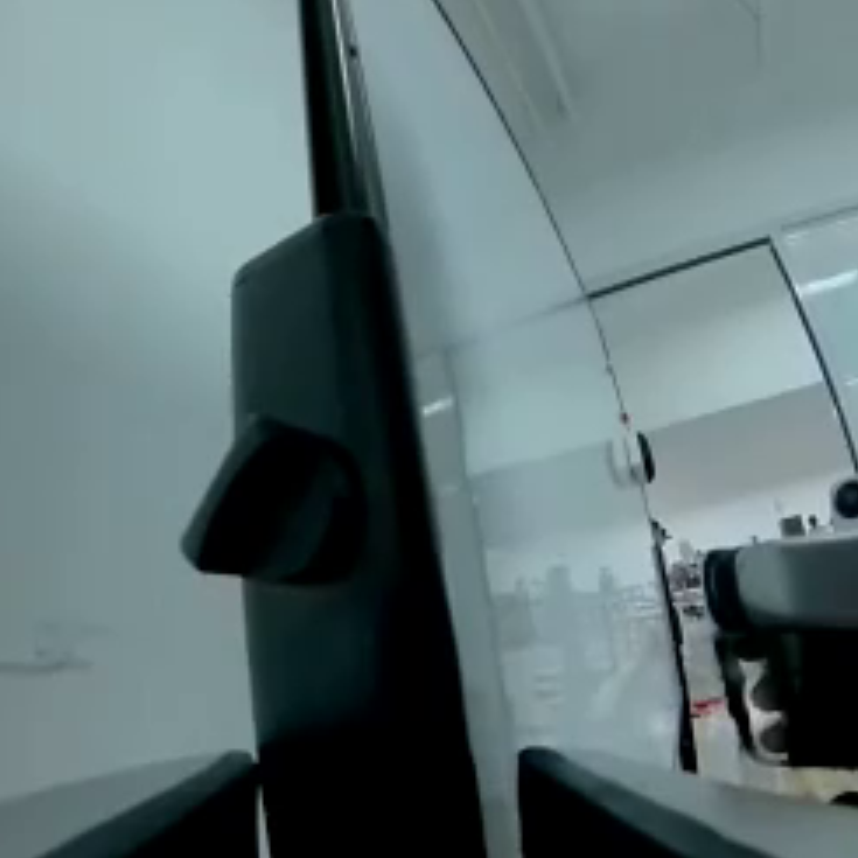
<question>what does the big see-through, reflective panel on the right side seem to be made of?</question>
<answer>glass or clear plastic</answer>
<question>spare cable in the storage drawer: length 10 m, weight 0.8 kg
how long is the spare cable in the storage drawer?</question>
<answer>10 m</answer>
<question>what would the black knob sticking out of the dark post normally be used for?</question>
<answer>turning by hand, to tighten or loosen something</answer>
<question>How wide is the knob located at (274, 509), so I know how far to open the claw?</question>
<answer>Roughly 1.1 inches.</answer>
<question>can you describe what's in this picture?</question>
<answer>a tilted close-up of a dark upright post with a black knob on it, between the tips of a gripper, with a pale wall, reflective panels and a cluttered bright room behind.</answer>
